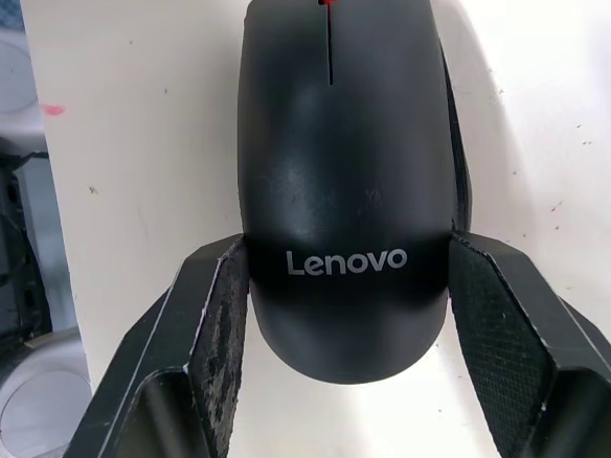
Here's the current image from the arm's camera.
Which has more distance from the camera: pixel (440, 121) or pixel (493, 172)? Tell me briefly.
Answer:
Probably pixel (493, 172).
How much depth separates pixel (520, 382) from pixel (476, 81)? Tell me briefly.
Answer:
Around 0.073 m, I think.
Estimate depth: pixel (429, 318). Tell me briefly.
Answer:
Roughly 0.096 m from the viewpoint.
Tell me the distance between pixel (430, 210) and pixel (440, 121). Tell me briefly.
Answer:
Straight line: 0.025 m.
